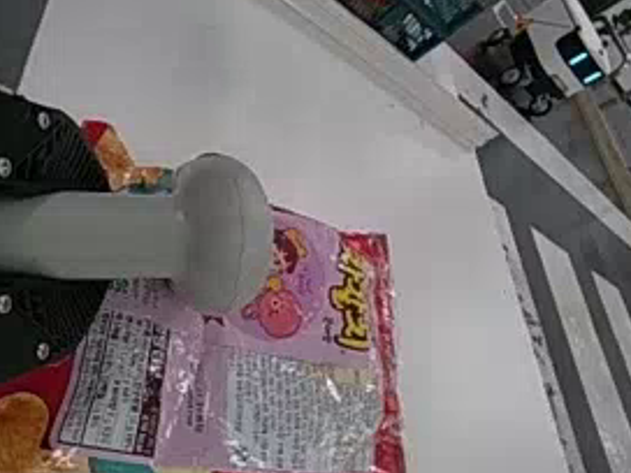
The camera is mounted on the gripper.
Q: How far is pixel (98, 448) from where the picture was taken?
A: 19.2 cm.
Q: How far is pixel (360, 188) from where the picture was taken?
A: 49.3 cm.
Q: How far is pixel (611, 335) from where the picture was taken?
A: 365.5 cm.
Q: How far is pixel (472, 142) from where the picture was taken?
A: 75.4 cm.
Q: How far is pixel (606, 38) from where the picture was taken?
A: 755.0 cm.
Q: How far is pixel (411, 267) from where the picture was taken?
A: 49.7 cm.
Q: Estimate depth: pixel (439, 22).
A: 64.9 cm.
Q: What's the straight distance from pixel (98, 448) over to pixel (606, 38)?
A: 895.3 cm.
